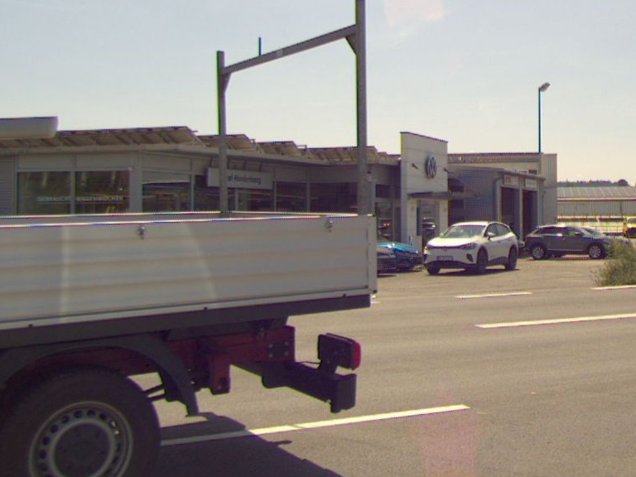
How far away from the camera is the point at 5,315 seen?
12.1 ft

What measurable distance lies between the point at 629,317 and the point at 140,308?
25.6 feet

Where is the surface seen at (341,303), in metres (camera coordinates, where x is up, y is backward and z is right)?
(-0.33, -4.42, 0.14)

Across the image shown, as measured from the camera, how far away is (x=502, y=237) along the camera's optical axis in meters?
26.9

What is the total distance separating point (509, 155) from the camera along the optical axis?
227ft

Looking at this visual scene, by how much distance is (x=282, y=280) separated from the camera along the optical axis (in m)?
4.24

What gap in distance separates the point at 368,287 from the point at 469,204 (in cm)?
3894

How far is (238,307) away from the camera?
13.7ft

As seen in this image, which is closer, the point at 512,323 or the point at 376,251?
the point at 376,251

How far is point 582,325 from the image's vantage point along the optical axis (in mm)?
9531

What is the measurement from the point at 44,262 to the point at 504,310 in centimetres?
814

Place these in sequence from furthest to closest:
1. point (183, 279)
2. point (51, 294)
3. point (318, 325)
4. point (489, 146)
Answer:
point (489, 146) → point (318, 325) → point (183, 279) → point (51, 294)

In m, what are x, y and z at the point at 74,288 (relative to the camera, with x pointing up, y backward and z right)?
(-0.20, -3.81, -1.03)

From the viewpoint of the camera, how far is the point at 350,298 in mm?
4507

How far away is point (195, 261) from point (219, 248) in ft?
0.49

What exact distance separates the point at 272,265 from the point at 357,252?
47 centimetres

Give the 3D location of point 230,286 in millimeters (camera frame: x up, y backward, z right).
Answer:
(-225, -4159, -410)

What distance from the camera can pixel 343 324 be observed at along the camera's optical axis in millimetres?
5041

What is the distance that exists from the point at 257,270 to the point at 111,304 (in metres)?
0.70

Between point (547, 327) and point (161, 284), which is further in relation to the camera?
point (547, 327)

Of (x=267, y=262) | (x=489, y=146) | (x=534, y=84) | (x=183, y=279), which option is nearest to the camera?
(x=183, y=279)

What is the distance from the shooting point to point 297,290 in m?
4.34

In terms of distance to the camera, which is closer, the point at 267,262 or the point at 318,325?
the point at 267,262
